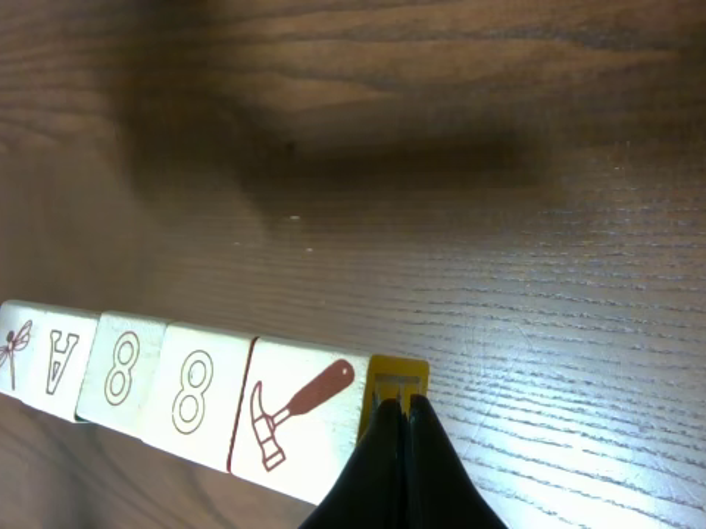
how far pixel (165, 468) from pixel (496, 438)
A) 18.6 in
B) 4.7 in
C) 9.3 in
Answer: C)
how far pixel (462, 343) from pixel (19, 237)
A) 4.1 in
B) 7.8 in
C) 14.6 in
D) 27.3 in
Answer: C)
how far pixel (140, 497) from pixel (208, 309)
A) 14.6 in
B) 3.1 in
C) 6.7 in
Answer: C)
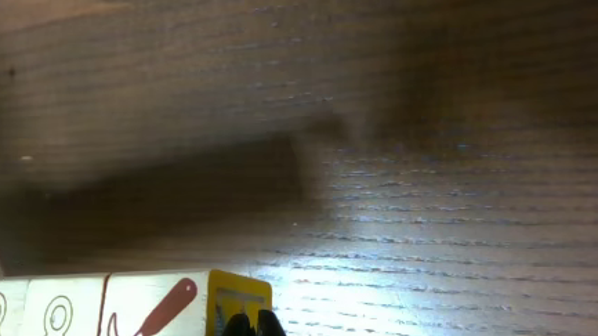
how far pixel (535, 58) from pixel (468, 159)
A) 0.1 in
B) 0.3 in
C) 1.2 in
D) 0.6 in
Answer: C)
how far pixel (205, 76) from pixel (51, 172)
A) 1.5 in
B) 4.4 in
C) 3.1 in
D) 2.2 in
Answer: C)
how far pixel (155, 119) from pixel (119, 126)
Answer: 0.6 in.
